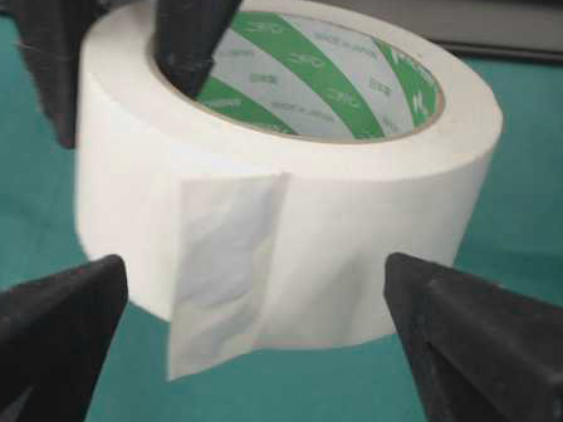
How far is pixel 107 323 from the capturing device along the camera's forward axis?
14.5 centimetres

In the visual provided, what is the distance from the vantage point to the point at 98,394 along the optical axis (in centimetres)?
39.5

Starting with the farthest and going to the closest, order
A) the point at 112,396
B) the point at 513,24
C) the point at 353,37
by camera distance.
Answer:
1. the point at 513,24
2. the point at 112,396
3. the point at 353,37

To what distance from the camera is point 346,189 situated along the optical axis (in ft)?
0.535

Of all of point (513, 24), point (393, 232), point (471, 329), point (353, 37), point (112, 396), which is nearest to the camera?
point (471, 329)

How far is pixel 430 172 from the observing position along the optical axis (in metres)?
0.170

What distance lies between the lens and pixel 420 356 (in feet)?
0.454

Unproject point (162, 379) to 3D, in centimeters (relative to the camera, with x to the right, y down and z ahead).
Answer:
(-6.0, 8.5, 40.6)

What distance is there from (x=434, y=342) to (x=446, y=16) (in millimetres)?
659

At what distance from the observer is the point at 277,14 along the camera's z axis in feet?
0.797

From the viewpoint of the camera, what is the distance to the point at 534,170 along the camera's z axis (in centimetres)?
58.4

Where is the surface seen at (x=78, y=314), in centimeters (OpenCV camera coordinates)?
(-3.2, 1.6, 12.9)

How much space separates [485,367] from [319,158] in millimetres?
69

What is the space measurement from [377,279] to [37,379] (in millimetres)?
89

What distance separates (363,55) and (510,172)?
365mm

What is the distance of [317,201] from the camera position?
0.164 metres

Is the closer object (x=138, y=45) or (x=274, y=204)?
(x=274, y=204)

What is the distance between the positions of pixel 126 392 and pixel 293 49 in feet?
0.716

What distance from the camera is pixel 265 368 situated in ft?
1.377

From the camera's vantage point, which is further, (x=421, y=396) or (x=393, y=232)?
(x=393, y=232)

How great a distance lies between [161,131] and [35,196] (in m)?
0.354

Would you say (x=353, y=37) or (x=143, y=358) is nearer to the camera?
(x=353, y=37)

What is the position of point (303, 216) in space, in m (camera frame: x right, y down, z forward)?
(0.004, 0.001, 0.166)
